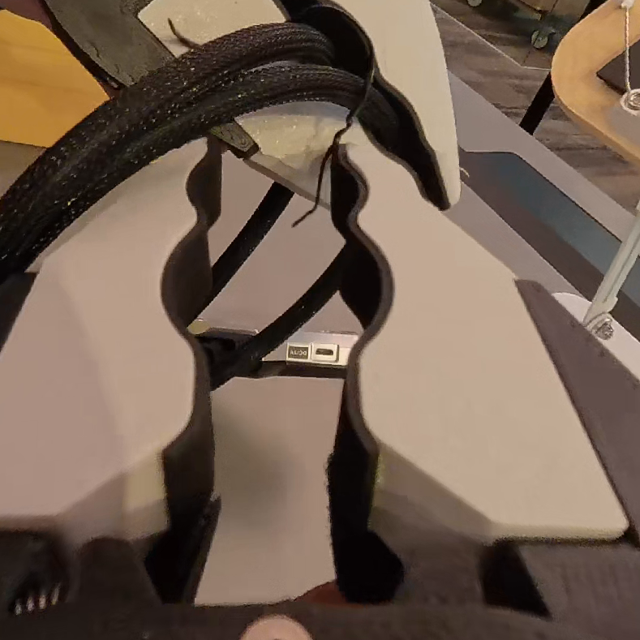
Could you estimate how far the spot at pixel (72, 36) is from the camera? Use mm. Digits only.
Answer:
127
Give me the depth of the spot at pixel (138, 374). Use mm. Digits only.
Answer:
79
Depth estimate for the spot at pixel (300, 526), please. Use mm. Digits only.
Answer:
306
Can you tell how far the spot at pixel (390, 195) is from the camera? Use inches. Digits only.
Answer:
4.4
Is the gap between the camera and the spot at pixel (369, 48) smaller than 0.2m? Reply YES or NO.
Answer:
YES
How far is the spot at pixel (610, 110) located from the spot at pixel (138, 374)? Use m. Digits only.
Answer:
0.341
